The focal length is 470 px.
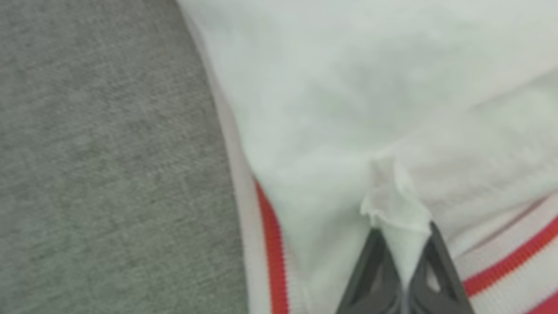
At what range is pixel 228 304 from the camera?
104 mm

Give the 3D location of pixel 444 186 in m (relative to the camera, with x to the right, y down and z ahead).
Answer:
(0.037, 0.006, 0.098)

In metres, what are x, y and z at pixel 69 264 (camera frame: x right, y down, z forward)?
(-0.043, 0.023, 0.107)

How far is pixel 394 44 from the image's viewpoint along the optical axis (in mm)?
103

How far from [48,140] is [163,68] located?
28 mm

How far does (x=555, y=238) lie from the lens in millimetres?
98

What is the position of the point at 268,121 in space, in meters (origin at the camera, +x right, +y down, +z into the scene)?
(-0.002, -0.008, 0.103)

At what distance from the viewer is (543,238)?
0.322 ft

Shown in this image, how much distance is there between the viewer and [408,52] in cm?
10.3

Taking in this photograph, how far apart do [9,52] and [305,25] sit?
0.210 feet

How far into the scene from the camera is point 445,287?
7.8 cm

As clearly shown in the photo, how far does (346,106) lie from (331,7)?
0.072ft

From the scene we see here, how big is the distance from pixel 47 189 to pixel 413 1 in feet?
0.293

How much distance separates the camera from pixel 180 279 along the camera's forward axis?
0.105 metres

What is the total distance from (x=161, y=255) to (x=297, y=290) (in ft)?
0.099

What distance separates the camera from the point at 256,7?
0.107 meters

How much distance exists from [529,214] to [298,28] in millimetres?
68

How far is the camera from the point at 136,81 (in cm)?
11.3
